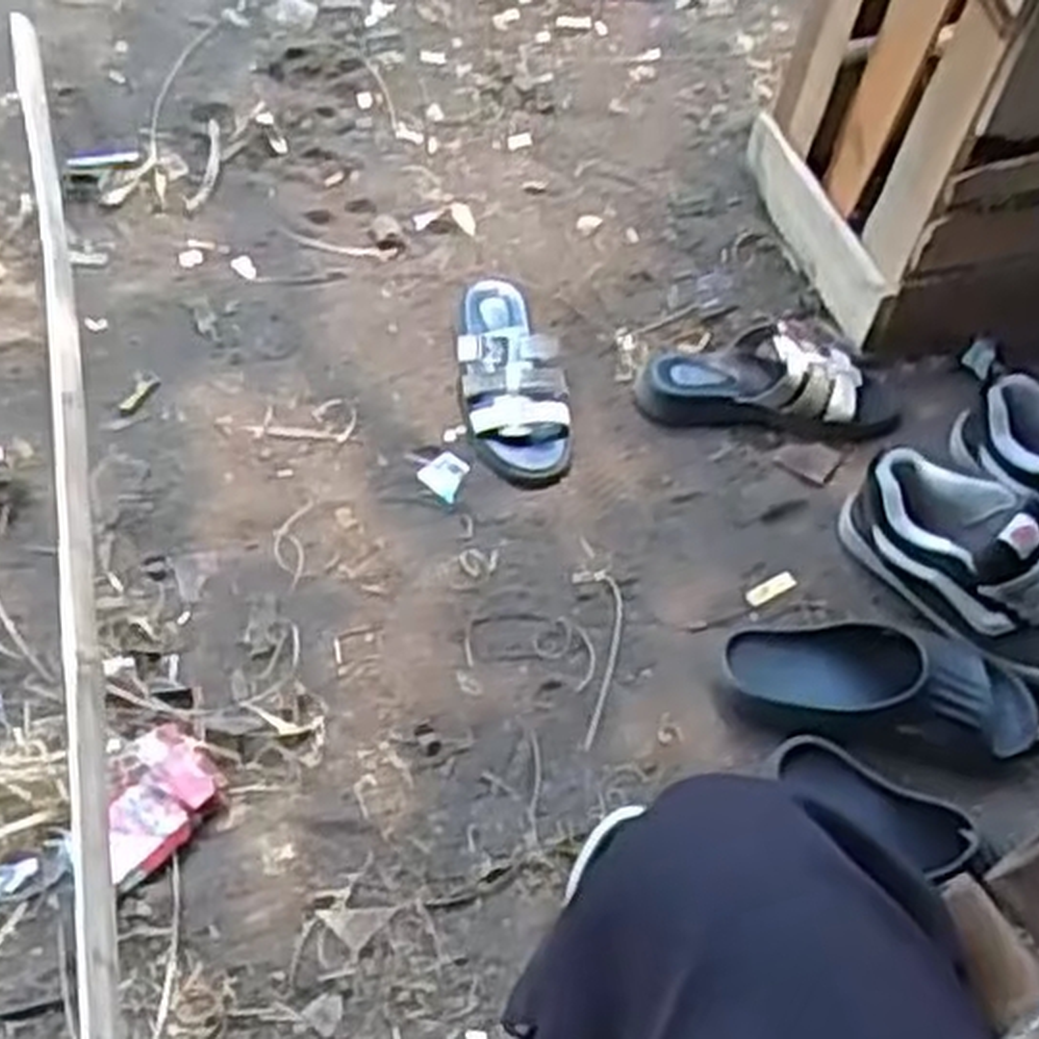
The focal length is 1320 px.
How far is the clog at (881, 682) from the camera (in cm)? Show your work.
Opposite edges: (722, 664), (1036, 703)
True size ≈ 26.9 cm
Size in pixels = √((1036 - 722)² + (703 - 664)²) = 316 px
Distance = focal length × true size / size in pixels = 1320 × 26.9 / 316 = 112.4 cm
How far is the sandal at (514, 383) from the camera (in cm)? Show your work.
Opposite edges: (499, 278), (525, 488)
True size ≈ 21.0 cm
Size in pixels = √((525 - 499)² + (488 - 278)²) = 212 px
Distance = focal length × true size / size in pixels = 1320 × 21.0 / 212 = 130.8 cm
